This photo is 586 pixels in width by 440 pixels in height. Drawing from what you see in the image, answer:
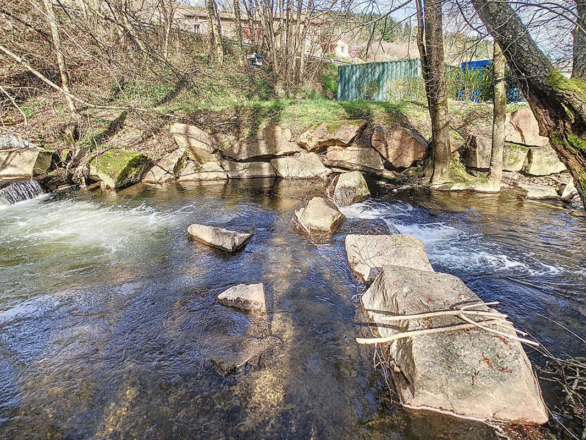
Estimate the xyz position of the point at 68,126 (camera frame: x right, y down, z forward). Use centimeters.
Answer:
(-761, -318, 1030)

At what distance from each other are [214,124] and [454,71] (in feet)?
37.8

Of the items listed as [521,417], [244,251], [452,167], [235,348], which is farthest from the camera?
[452,167]

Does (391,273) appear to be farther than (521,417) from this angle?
Yes

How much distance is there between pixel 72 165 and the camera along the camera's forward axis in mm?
9453

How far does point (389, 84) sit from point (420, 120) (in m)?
4.98

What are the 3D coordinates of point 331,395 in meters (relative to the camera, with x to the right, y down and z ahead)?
(0.33, 1.51, 2.62)

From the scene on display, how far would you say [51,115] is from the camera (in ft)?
35.2

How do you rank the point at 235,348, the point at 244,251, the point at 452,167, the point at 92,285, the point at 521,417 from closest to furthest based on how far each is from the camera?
the point at 521,417 → the point at 235,348 → the point at 92,285 → the point at 244,251 → the point at 452,167

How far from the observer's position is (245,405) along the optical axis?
100.0 inches

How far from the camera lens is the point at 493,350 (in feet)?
7.97

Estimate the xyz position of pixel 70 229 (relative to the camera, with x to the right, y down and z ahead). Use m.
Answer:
(-4.59, 0.20, 6.26)

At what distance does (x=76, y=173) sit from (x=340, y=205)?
8115mm

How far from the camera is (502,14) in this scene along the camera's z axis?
3225 millimetres

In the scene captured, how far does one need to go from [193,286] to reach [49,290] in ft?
6.44

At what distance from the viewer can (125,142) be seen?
10.9 meters

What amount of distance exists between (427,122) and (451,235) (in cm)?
700

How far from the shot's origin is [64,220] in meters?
6.71

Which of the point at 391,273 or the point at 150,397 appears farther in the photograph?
the point at 391,273

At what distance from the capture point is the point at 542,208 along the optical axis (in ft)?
23.5

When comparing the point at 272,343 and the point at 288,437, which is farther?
the point at 272,343

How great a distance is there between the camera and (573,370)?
8.87ft

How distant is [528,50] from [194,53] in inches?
679
